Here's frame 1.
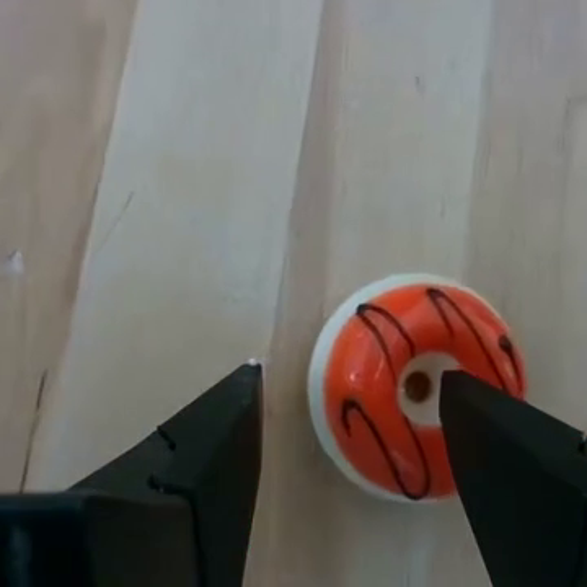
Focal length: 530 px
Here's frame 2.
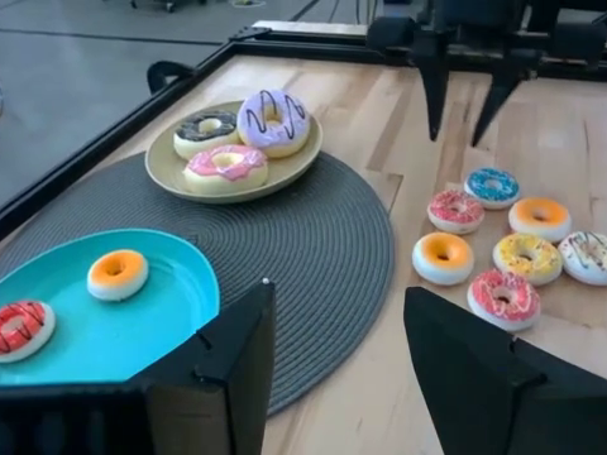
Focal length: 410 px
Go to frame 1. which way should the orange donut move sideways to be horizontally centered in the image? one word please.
left

